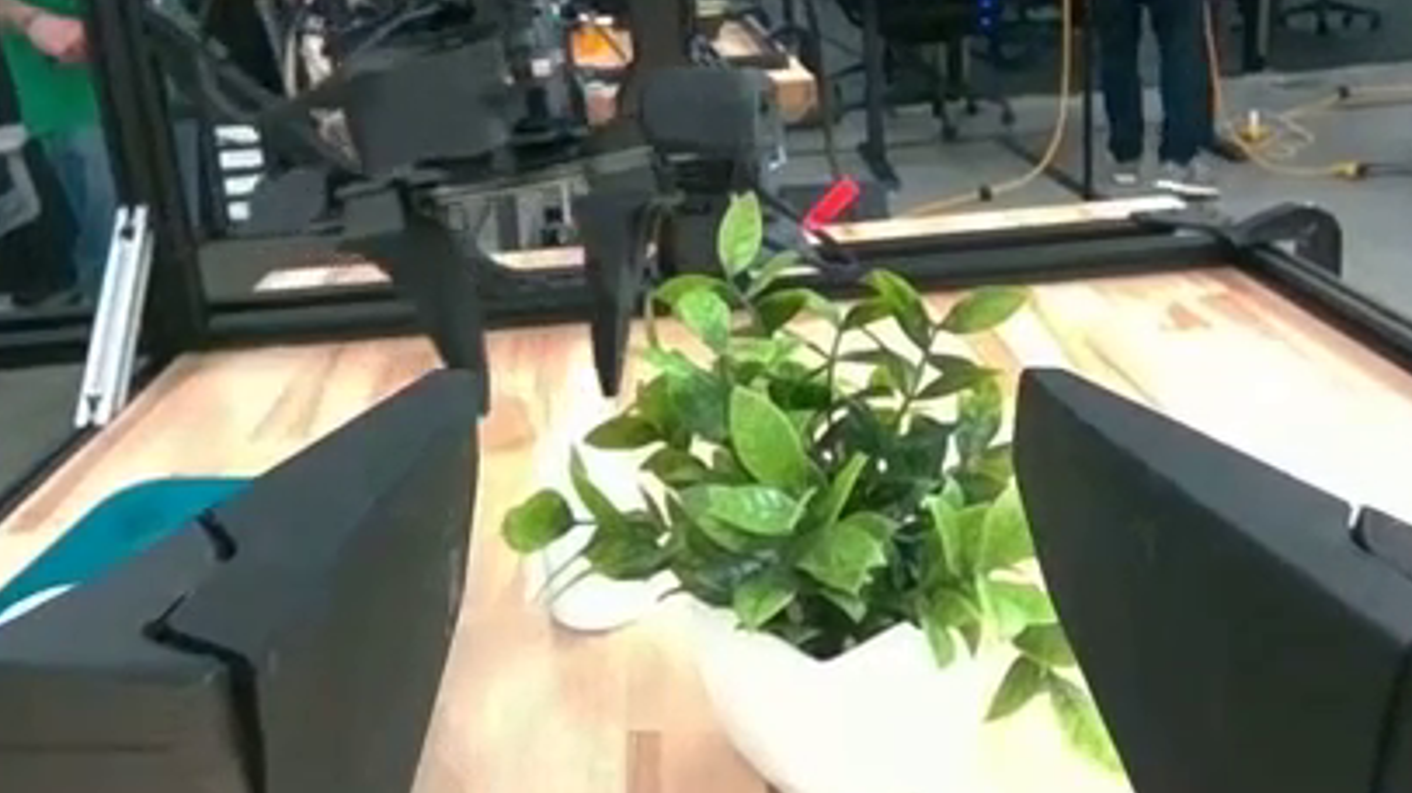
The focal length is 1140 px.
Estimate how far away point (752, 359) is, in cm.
31.8
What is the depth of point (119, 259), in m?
0.738
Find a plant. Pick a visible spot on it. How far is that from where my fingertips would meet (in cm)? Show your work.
Where the fingertips would meet: pixel (774, 437), depth: about 10.9 cm
Plant: pixel (829, 519), depth: about 30.1 cm
Ahead = object depth - fingertip depth = 30.1 - 10.9 = 19.2 cm
Right of the fingertips: about 3.3 cm
Down from the fingertips: about 5.5 cm
Distance = sqrt(ahead^2 + right^2 + down^2) = sqrt(19.2^2 + 3.3^2 + 5.5^2) = 20.2 cm
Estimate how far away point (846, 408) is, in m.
0.325
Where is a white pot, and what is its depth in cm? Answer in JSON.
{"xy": [853, 728], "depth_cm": 32.6}
